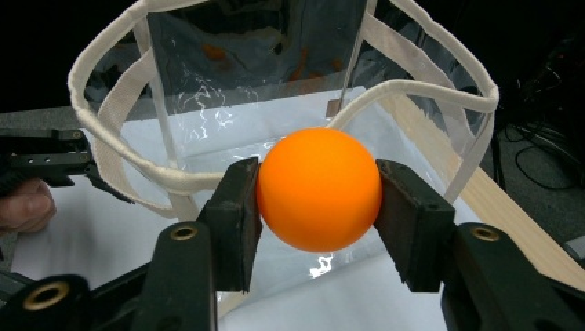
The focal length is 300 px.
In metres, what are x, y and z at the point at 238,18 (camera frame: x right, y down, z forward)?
(-0.054, -0.150, 0.304)

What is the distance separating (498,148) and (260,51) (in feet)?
4.918

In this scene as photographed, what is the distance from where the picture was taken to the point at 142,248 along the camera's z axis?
303mm

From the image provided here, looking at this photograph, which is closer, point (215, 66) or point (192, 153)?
point (215, 66)

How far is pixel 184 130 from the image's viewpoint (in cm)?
41.0

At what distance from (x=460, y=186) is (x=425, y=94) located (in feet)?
0.312

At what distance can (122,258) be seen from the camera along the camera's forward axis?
295 millimetres

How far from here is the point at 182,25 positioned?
0.876 feet

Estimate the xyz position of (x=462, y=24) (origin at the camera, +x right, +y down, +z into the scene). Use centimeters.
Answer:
(69.4, -57.4, 120.0)

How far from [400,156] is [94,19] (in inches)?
42.56

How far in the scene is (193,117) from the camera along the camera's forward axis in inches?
16.64

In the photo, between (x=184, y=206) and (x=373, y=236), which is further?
(x=373, y=236)

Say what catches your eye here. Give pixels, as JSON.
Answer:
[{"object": "orange ball", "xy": [318, 189]}]

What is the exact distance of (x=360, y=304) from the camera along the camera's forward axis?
11.44 inches

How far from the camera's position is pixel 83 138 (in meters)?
0.246

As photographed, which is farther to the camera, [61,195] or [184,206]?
[61,195]

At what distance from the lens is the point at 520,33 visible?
1.224 m

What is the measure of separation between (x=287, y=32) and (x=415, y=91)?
0.616ft
